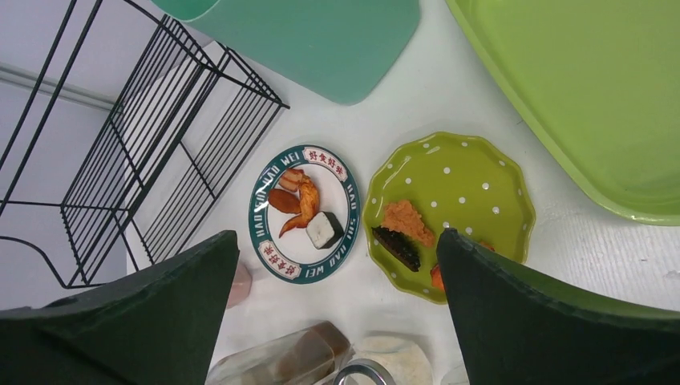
Q1. To move the lime dotted dish at pixel (x=447, y=172) to the centre of the picture, should it be slid left or right?
A1. left

Q2. If you faced the camera, which of your ears, right or left, would be farther from the lime dotted dish at pixel (x=447, y=172)?
A2. right

